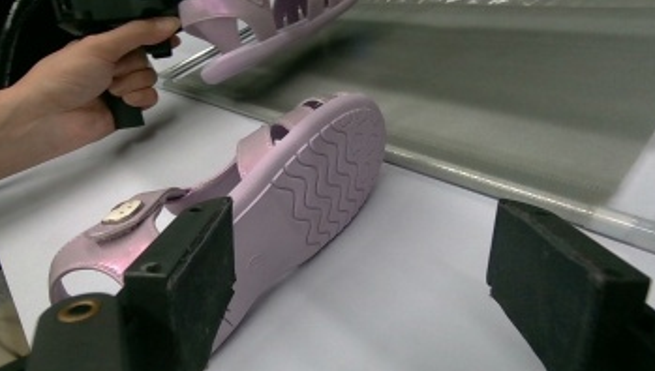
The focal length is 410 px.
Estimate the camera's range to the spot at pixel [387, 190]. Answer in cm. Answer: 23.1cm
Estimate the camera's range to the spot at pixel [366, 75]. Answer in cm. Answer: 34.5cm
Estimate the camera's range to the spot at pixel [158, 188]. Answer in cm. Answer: 29.7cm
Estimate the camera's range to the spot at pixel [104, 237]. Answer in cm. Answer: 15.5cm
